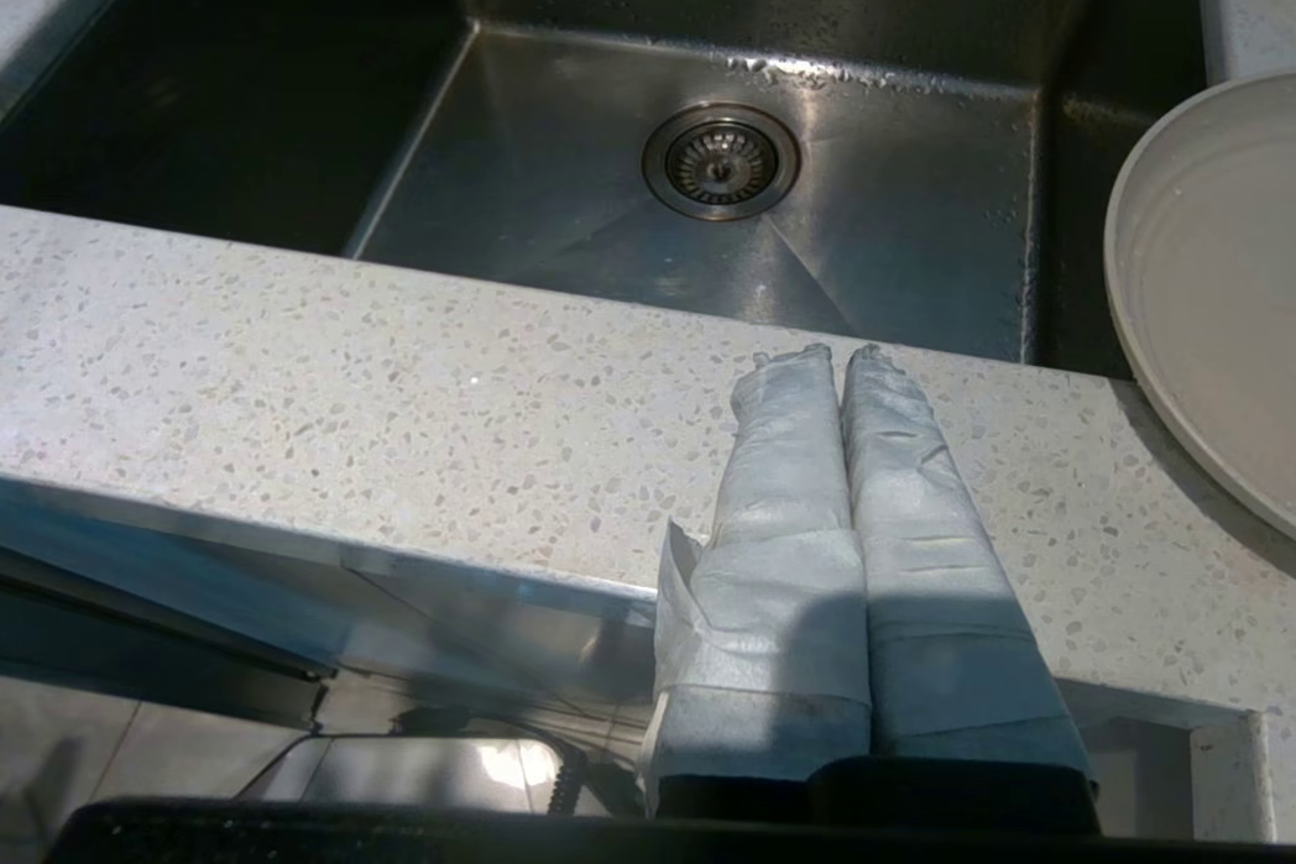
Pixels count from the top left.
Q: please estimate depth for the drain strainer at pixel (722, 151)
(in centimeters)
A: Approx. 58.6 cm.
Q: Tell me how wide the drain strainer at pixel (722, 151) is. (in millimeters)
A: Approx. 113 mm.
